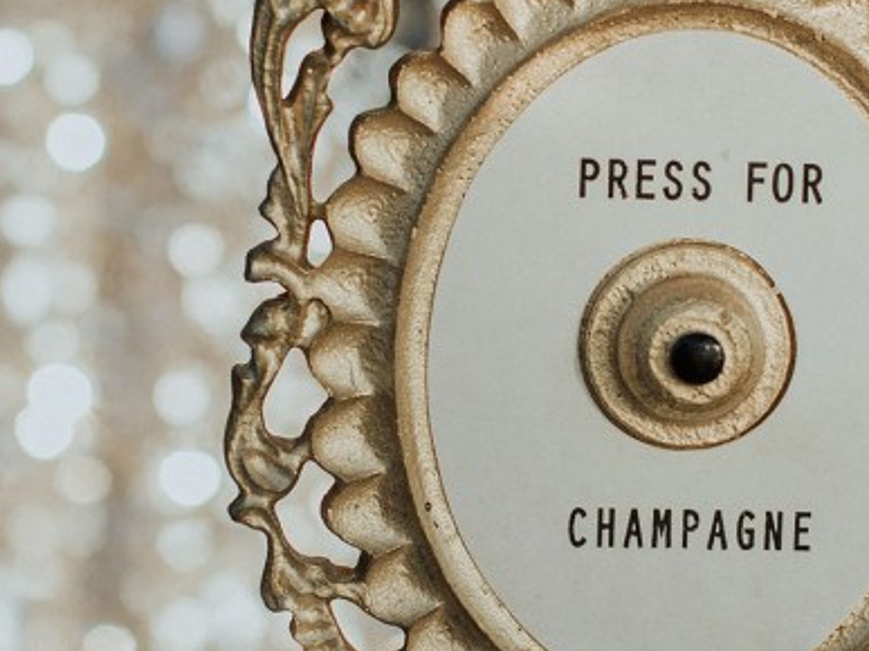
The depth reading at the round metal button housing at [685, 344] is 328 mm.
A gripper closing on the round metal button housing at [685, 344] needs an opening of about 21 mm.
